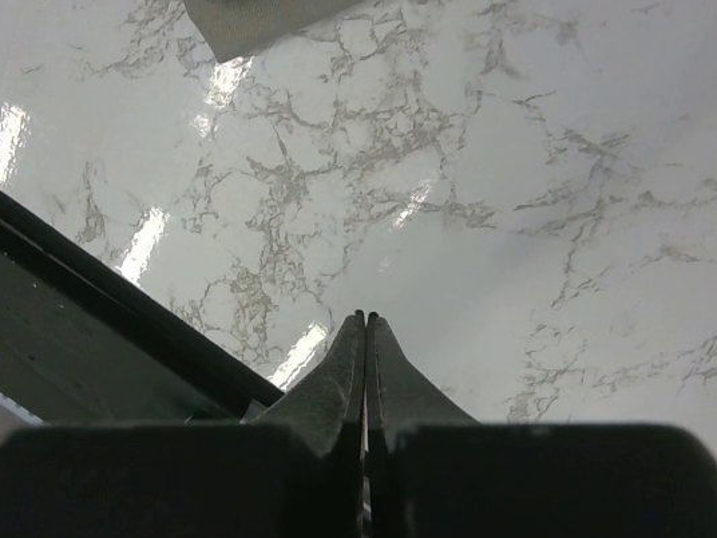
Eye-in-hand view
Please compare the point at [418, 217] and the point at [268, 289] and say which is nearer to the camera. the point at [418, 217]
Please compare the point at [158, 289] and the point at [166, 133] and say which is nearer to the camera. the point at [166, 133]
From this vantage point, how far off is the point at [706, 387]? (Unit: metres) 0.250 m
Estimate how far from the lens the point at [542, 333] is. (Unit: metres) 0.258 m
What depth would a depth sensor at the camera report for the point at [36, 54]? (Unit: metres) 0.258 m
